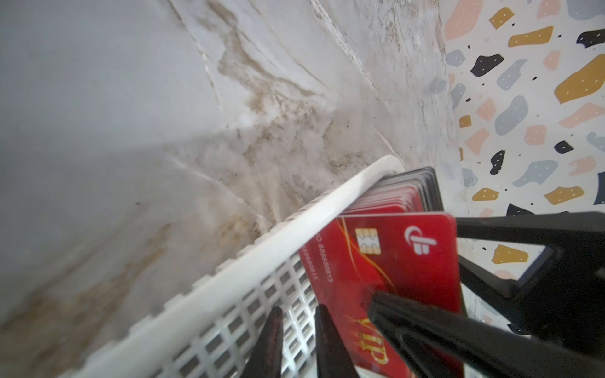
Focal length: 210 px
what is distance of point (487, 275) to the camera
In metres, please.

About 0.129 m.

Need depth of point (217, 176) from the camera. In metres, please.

About 0.088 m.

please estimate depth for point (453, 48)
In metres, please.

About 0.411 m.

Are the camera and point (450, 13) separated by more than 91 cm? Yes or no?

No.

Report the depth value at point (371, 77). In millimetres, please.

About 183 mm.

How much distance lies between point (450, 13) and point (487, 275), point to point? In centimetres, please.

About 49.2 cm.

